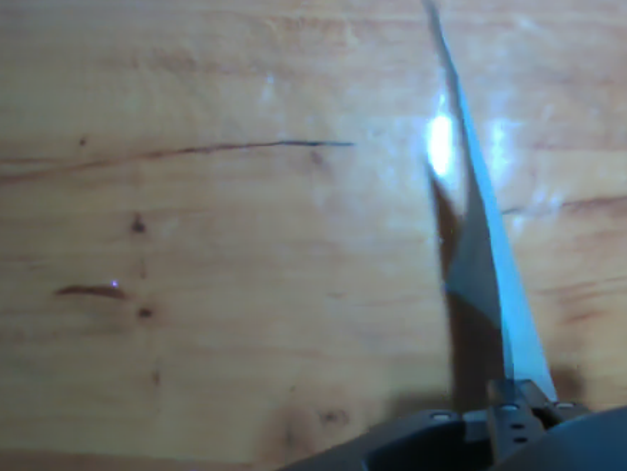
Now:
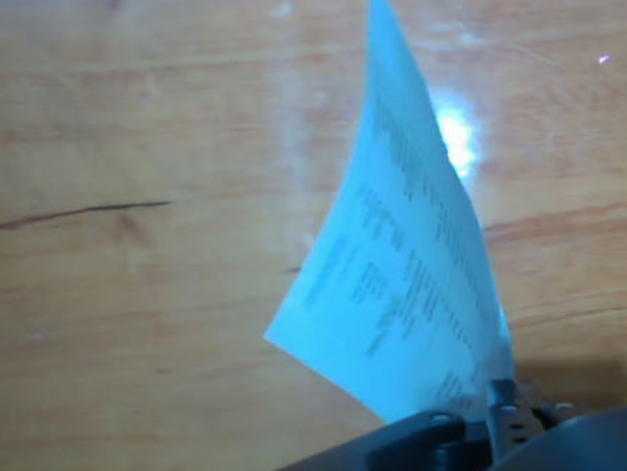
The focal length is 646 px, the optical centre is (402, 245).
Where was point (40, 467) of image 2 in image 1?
[210, 373]
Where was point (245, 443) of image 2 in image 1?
[403, 367]
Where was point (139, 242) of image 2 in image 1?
[323, 177]
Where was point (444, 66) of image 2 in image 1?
[620, 45]
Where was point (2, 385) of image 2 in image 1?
[181, 296]
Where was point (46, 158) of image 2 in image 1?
[244, 92]
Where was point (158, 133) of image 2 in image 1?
[350, 80]
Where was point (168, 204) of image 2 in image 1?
[354, 145]
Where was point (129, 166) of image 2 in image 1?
[321, 107]
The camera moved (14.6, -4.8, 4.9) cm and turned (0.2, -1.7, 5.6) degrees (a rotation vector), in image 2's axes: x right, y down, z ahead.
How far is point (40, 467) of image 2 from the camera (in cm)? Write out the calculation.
In image 1: (210, 373)
Lens distortion: small
Without the rotation = (210, 373) rotated by (-0.2, 1.7, -5.6) degrees = (244, 391)
Shift in x = 244 - 40 = 204 px
Pixels from centre = 244 - 402 = -158 px
Depth = (focal length * move right - pixels from centre * move ahead) / shift = (646 * 14.6 - (-158) * 4.9) / 204 = (9431.6 - (-774.2)) / 204 = 10205.8 / 204 = 50.0 cm
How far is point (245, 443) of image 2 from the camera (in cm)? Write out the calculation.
In image 1: (403, 367)
Lens distortion: small
Without the rotation = (403, 367) rotated by (-0.2, 1.7, -5.6) degrees = (434, 368)
Shift in x = 434 - 245 = 189 px
Pixels from centre = 434 - 402 = 32 px
Depth = (focal length * move right - pixels from centre * move ahead) / shift = (646 * 14.6 - 32 * 4.9) / 189 = (9431.6 - 156.8) / 189 = 9274.8 / 189 = 49.1 cm
